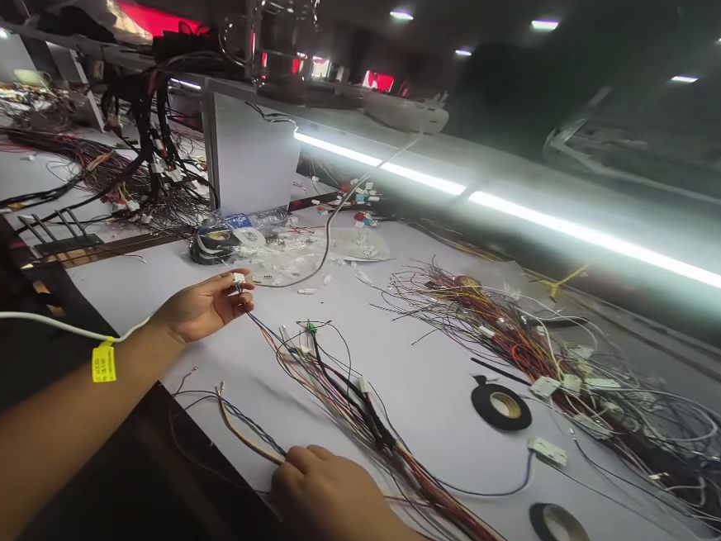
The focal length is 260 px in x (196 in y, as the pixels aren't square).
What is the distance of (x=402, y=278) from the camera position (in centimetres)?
64.1

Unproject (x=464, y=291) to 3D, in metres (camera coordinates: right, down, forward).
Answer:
(0.208, 0.059, 0.605)

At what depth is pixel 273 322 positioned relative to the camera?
41.9 cm

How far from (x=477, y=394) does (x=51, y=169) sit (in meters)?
1.213

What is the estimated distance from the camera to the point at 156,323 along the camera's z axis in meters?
0.254

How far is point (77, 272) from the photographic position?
0.369 metres

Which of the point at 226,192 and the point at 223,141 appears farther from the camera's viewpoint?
the point at 226,192

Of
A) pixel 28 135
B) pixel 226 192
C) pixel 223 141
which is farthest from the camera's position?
pixel 28 135

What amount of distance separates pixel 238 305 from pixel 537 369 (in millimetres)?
516

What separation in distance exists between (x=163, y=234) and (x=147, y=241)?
0.143 ft

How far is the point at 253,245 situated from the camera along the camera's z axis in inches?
21.28

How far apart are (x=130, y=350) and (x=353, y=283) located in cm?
41.3

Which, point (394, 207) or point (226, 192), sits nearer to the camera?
point (226, 192)

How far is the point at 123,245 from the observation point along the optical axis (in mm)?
460

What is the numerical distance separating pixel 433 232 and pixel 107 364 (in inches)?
35.02

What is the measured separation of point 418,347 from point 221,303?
1.143ft

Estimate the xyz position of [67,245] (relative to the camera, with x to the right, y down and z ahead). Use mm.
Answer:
(-575, -68, 409)

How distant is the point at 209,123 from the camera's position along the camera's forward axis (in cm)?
42.8

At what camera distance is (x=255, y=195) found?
0.633 metres

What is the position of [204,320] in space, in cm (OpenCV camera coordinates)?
(-19.2, 8.2, 28.8)

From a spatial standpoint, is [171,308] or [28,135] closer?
[171,308]

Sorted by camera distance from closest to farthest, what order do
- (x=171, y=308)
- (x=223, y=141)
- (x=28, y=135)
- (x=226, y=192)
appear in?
(x=171, y=308) < (x=223, y=141) < (x=226, y=192) < (x=28, y=135)

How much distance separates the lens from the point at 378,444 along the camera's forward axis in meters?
0.314
